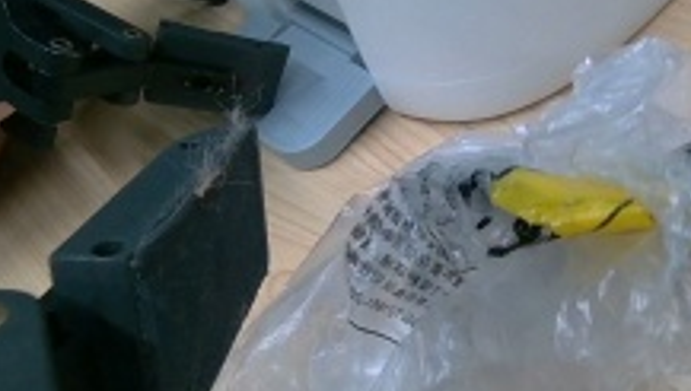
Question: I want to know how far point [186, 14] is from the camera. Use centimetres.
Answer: 29.8

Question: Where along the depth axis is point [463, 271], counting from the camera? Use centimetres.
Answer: 8.7

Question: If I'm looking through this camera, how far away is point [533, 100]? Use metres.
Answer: 0.207

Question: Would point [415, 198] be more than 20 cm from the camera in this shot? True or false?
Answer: False

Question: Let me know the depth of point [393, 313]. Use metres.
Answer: 0.093

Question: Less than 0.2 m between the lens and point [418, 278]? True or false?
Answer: True

